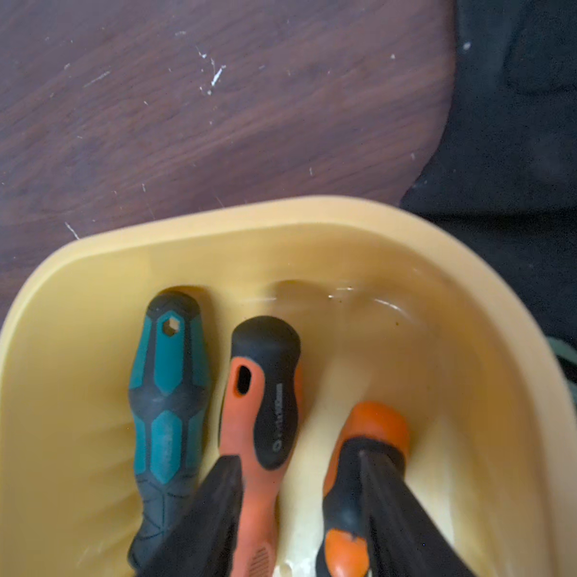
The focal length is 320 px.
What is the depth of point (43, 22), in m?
0.233
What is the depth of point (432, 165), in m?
0.117
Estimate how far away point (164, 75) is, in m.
0.186
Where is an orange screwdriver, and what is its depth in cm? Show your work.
Pixel: (261, 413)
Edge pixels: (219, 442), (292, 452)
Size in the image = sqrt((292 - 219)^2 + (452 - 442)^2) = 74 px
Physical size: about 2.7 cm
Depth = focal length * physical size / size in the image = 320 * 2.7 / 74 = 11.7 cm
